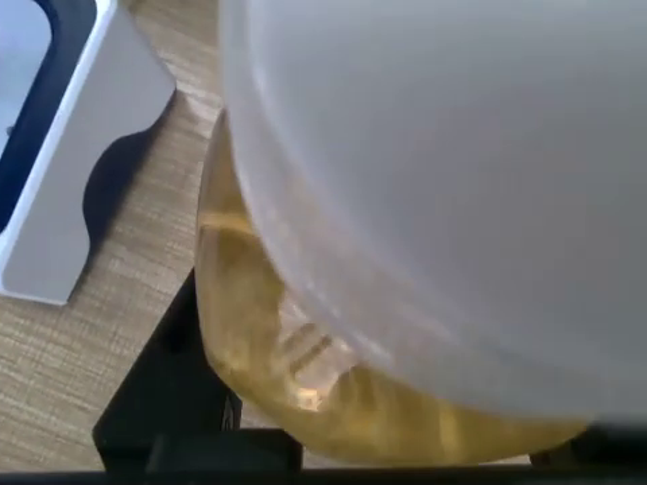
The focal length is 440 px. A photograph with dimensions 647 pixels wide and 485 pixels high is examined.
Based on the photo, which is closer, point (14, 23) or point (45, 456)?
point (14, 23)

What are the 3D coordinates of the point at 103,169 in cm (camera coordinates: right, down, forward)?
(-8.1, -2.7, 16.3)

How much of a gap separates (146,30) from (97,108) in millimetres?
76

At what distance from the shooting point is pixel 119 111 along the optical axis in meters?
0.15

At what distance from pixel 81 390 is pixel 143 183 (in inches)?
3.56

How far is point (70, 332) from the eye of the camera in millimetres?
186

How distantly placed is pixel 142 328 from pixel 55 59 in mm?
107

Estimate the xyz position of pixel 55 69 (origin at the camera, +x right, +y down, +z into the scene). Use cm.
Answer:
(-7.9, -5.1, 13.0)

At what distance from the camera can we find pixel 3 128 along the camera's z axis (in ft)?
0.44

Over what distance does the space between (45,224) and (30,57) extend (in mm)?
51

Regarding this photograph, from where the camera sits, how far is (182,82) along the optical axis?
0.20 metres

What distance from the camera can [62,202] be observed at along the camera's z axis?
14.8 centimetres

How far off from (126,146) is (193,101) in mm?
40

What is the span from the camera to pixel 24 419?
0.18 metres

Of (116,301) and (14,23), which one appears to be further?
(116,301)

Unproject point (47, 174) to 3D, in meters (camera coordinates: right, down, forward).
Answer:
(-0.084, -0.021, 0.134)

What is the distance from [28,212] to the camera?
0.13 metres

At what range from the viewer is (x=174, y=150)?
0.19m

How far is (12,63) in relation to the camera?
0.438 ft

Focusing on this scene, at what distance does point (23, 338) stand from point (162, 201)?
0.265ft

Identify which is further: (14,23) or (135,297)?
(135,297)
